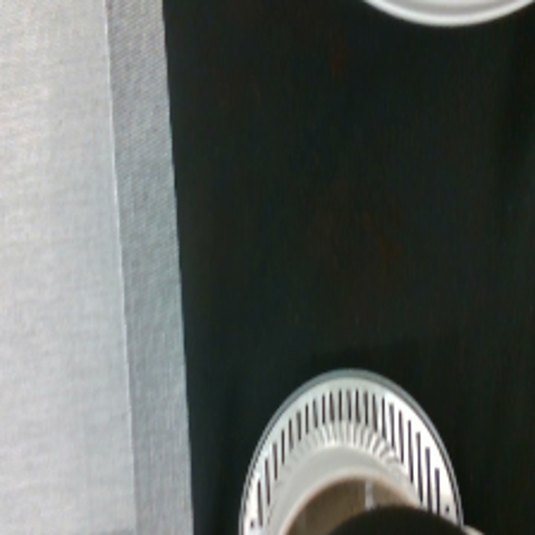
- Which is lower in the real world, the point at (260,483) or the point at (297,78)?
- the point at (297,78)
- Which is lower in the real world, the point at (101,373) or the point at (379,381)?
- the point at (101,373)
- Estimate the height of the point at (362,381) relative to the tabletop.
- 2.2cm
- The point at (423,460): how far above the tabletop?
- 2.3cm
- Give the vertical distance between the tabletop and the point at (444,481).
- 2.3cm
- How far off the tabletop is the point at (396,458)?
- 3.2cm
